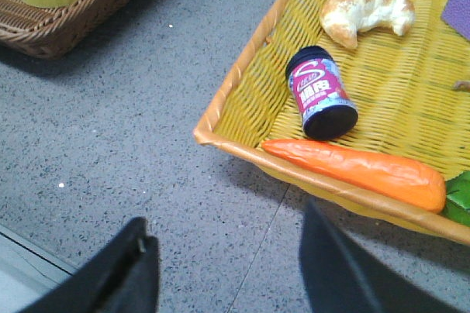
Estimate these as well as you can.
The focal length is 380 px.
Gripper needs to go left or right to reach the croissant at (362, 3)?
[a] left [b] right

b

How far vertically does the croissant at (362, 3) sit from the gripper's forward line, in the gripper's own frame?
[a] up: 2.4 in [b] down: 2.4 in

a

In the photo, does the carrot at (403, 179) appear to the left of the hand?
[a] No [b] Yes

a

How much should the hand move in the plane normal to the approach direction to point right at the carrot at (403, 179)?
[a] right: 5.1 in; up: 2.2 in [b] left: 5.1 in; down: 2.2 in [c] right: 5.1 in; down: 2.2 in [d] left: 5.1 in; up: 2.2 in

c

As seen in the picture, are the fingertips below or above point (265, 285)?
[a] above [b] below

a

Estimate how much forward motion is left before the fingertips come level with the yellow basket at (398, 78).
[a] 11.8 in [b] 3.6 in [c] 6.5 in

a

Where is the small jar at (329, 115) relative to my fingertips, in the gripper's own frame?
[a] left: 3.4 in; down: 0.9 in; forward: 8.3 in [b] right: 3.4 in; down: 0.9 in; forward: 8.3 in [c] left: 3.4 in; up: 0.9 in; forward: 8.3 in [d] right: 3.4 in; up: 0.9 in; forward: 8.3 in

b

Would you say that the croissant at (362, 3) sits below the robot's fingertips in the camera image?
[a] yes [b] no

b

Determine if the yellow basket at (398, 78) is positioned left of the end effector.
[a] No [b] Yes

a

